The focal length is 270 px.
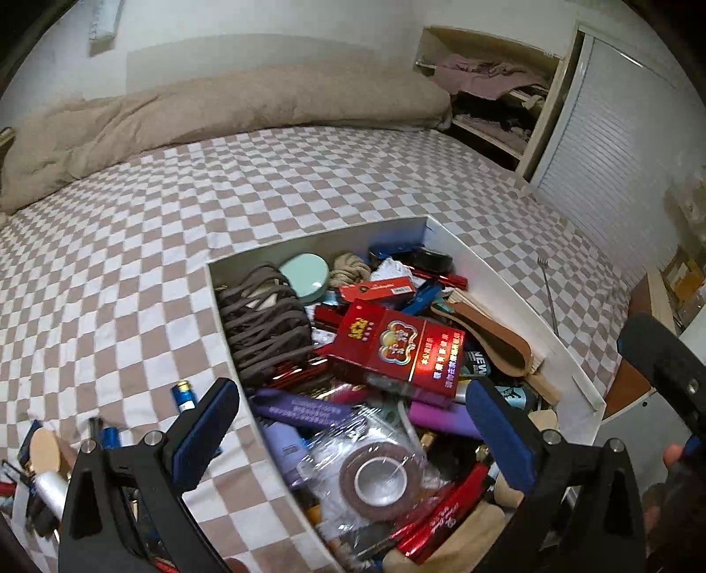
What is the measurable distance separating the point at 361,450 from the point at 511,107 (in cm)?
145.1

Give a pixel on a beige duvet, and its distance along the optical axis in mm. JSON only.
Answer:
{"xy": [220, 115], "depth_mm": 630}

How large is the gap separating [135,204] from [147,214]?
0.237 ft

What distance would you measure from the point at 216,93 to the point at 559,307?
111.7 cm

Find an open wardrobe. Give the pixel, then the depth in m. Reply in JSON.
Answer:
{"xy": [494, 97], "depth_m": 0.763}

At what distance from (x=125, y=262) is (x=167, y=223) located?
0.109 metres

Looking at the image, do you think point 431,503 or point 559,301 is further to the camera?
point 559,301

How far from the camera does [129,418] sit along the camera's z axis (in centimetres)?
19.3

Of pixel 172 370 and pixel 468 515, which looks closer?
pixel 468 515

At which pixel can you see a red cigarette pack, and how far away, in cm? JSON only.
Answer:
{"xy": [397, 348], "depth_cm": 17.7}

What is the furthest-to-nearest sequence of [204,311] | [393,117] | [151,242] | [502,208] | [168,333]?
[393,117], [502,208], [151,242], [204,311], [168,333]

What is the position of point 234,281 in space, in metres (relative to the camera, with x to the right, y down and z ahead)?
(-0.102, -0.019, 0.226)

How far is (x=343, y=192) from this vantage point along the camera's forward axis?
1.750 feet

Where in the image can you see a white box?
(507, 281)

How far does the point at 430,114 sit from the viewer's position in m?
0.932

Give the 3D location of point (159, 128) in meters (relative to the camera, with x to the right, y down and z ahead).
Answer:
(-0.602, -0.551, 0.558)

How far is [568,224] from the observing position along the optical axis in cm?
68.1

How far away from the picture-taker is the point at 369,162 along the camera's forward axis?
66.6 centimetres

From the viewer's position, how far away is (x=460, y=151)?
0.913 m

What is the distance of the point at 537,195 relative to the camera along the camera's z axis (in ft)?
2.539

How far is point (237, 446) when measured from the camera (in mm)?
208
